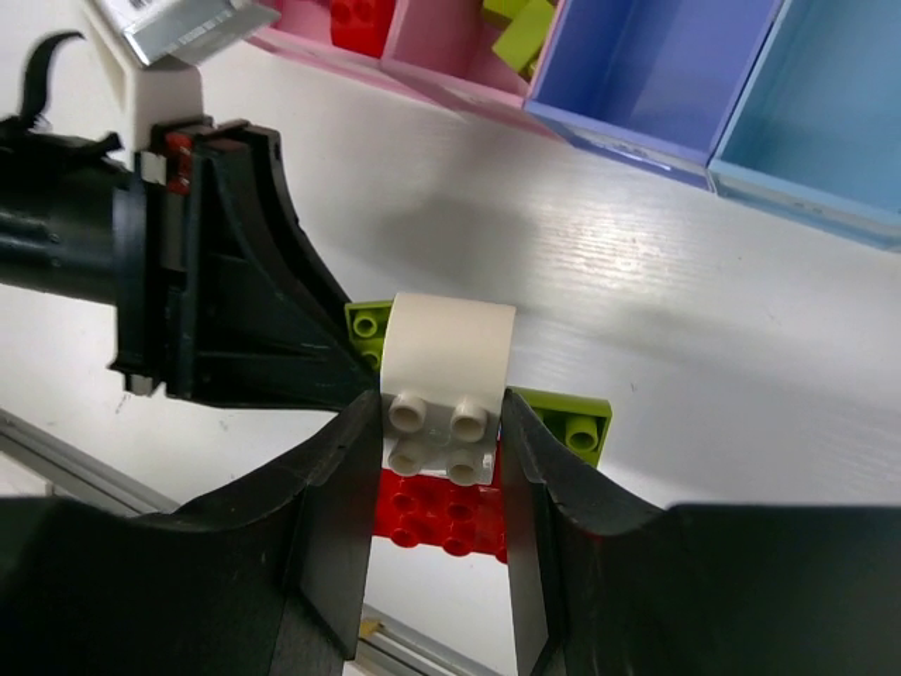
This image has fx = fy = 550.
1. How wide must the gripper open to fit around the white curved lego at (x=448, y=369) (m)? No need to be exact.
around 0.03 meters
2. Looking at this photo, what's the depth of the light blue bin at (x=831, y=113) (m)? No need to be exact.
around 0.23 meters
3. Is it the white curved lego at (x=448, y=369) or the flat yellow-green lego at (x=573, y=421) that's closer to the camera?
the white curved lego
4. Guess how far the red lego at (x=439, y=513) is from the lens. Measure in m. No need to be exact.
around 0.16 meters
